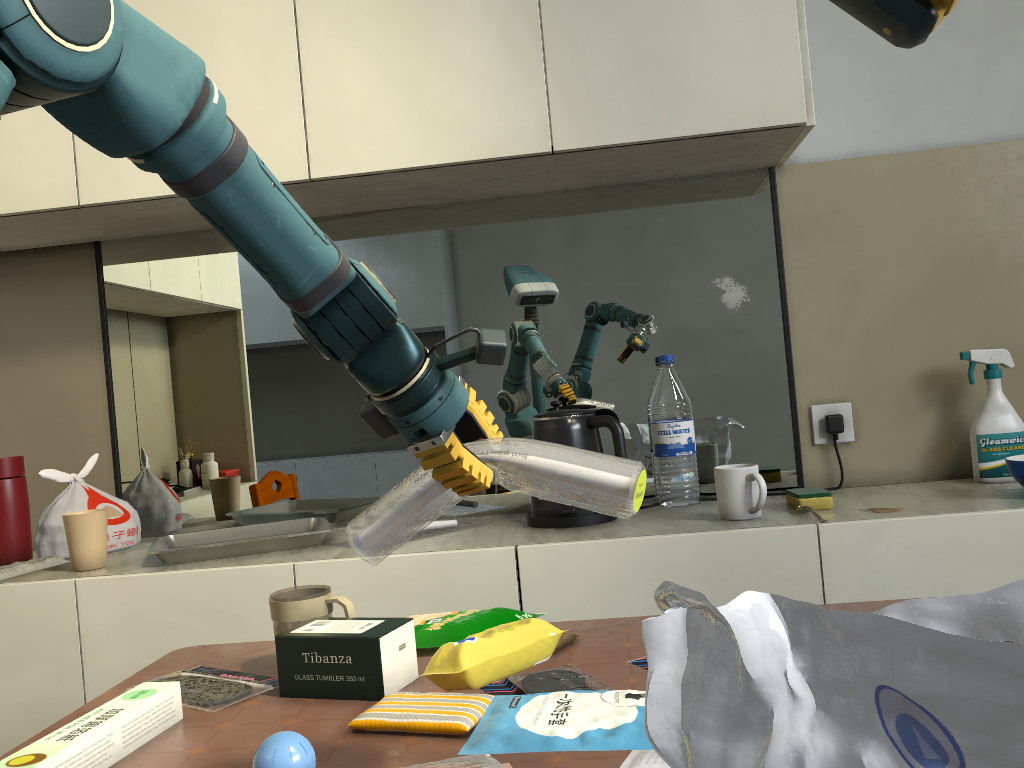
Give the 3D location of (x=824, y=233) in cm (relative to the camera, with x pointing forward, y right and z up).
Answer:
(202.1, 66.8, 32.2)

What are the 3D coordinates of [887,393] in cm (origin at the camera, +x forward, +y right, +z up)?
(200.8, 79.7, -2.0)

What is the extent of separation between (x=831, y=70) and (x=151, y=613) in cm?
175.3

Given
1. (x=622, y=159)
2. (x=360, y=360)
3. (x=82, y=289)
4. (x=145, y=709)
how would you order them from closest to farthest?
(x=360, y=360) < (x=145, y=709) < (x=622, y=159) < (x=82, y=289)

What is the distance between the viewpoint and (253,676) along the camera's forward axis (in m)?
1.26

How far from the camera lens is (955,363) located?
78.52 inches

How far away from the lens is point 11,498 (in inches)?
78.67

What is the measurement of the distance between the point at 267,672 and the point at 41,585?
693 mm

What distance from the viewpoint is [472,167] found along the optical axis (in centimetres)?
179.9

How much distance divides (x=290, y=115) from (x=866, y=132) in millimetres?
1201

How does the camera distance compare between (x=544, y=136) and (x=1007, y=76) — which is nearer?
(x=544, y=136)

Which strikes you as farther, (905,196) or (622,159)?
(905,196)

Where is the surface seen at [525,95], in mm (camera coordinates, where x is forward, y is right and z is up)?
(1744, 25, 532)

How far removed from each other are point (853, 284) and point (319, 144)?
114.0cm

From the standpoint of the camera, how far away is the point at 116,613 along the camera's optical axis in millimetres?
1711

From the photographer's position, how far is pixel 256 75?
1794 millimetres

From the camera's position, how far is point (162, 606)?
170.2 cm

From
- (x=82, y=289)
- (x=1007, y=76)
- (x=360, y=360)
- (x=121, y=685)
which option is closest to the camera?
(x=360, y=360)

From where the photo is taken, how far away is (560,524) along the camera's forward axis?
1794mm

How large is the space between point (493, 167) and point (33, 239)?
1.07m

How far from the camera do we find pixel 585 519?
70.58 inches

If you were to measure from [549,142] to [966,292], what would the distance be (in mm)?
957

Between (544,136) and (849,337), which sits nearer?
(544,136)
